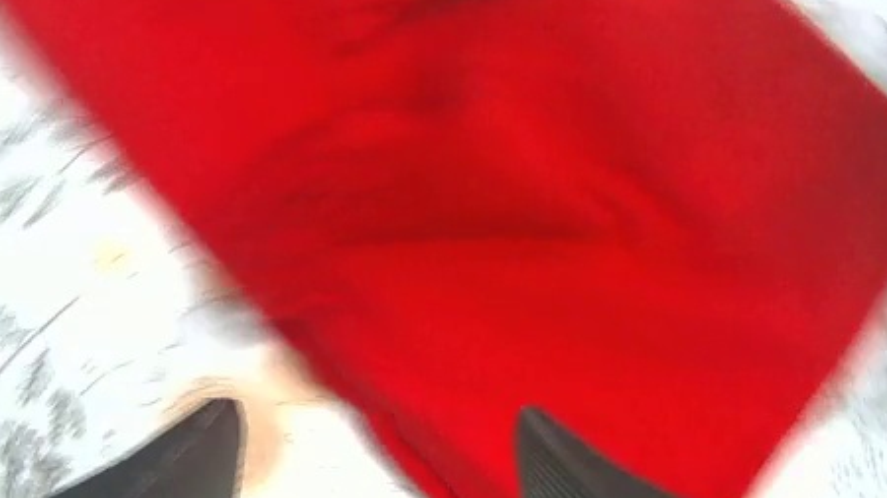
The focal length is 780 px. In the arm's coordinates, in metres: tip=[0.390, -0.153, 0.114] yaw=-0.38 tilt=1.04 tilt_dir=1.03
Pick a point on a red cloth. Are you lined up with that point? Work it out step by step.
Red cloth: pixel (509, 150)
Where the gripper would land if lowered straight down: (289, 426)
Offset right in the picture ≈ 0.070 m
Offset up in the picture ≈ 0.094 m
Picture right, in the arm's axes = (cos(yaw), sin(yaw)) = (cos(-0.38), sin(-0.38)) = (0.929, -0.371)
Picture up, in the arm's axes = (-sin(yaw), cos(yaw)) = (0.371, 0.929)
Move = offset right × picture right + offset up × picture up = 0.070 × (0.929, -0.371) + 0.094 × (0.371, 0.929) = (0.100, 0.061) m
New position = tip + move = (0.390, -0.153) + (0.100, 0.061) = (0.490, -0.092) m
Distance to move = √(0.100² + 0.061²) = 0.117 m
Lined up (within 0.02 m)? 0.117 ≥ 0.02, so no
